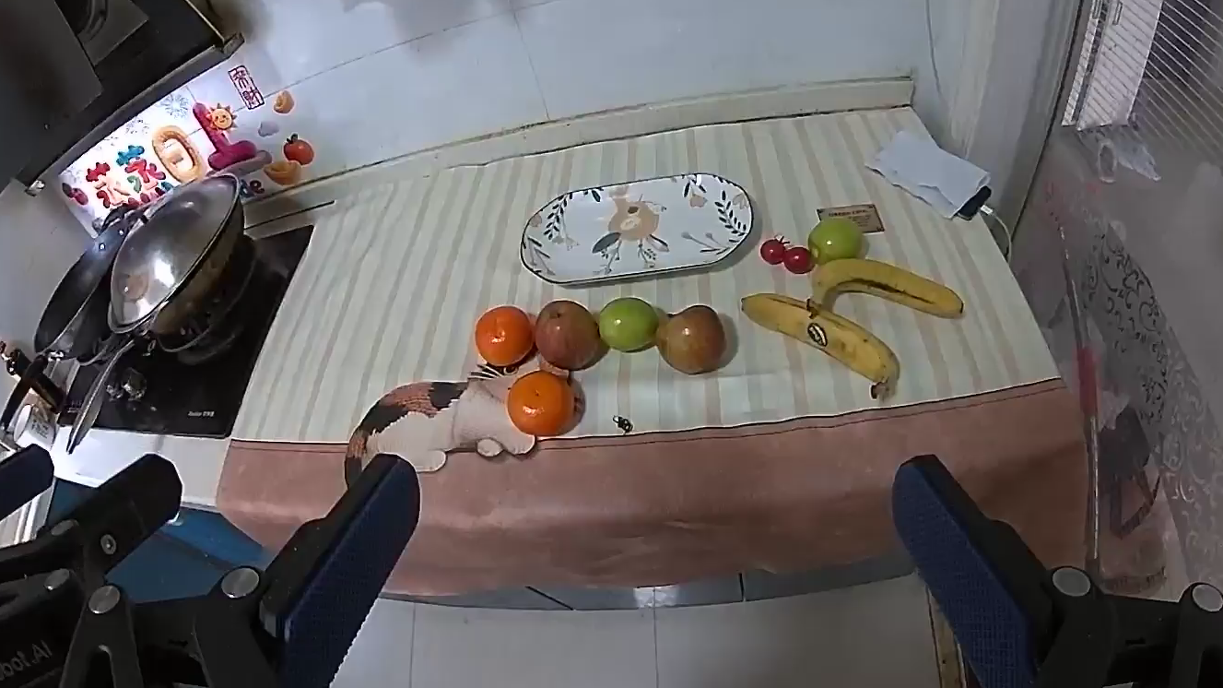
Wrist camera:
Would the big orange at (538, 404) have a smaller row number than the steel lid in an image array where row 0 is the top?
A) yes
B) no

B

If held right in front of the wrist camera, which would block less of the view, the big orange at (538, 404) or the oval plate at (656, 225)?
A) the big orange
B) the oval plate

A

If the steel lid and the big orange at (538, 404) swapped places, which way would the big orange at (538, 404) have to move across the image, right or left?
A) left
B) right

A

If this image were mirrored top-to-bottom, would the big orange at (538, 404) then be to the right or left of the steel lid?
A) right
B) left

A

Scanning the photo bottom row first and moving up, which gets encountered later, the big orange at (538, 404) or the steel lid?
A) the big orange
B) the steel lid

B

